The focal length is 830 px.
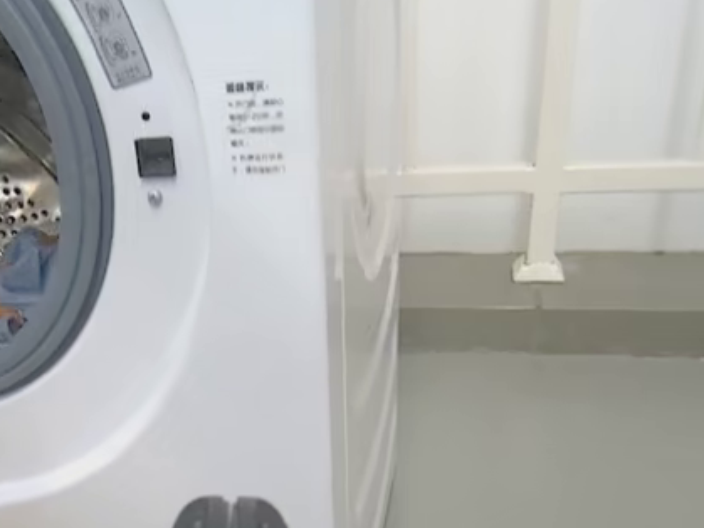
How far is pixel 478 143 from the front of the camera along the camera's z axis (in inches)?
47.97

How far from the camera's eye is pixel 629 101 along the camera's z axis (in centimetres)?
120.4

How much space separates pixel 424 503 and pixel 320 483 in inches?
16.48

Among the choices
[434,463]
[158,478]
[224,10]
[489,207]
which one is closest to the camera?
[224,10]

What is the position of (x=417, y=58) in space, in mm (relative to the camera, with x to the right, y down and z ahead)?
(81, -266, 1165)

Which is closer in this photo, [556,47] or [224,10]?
[224,10]

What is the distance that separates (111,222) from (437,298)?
759 mm

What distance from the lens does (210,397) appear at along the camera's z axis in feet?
1.555

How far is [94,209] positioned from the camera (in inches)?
18.03

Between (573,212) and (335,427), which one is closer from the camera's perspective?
(335,427)

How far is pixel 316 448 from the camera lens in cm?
47.5

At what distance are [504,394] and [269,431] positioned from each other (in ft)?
2.199

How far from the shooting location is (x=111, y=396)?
50.1cm

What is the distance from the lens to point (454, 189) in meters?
1.185

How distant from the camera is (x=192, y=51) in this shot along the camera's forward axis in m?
0.409

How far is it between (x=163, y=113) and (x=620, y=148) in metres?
0.910

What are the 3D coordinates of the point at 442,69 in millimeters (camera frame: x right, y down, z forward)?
(116, -256, 1192)

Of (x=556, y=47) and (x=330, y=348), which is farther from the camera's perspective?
(x=556, y=47)

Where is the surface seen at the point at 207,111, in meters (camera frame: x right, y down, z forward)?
(-0.072, -0.075, 0.418)

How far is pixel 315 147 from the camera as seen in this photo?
0.419 metres

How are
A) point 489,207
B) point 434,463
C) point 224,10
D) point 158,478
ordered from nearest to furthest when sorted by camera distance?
point 224,10, point 158,478, point 434,463, point 489,207

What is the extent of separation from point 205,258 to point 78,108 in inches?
4.13

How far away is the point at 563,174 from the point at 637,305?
199 mm
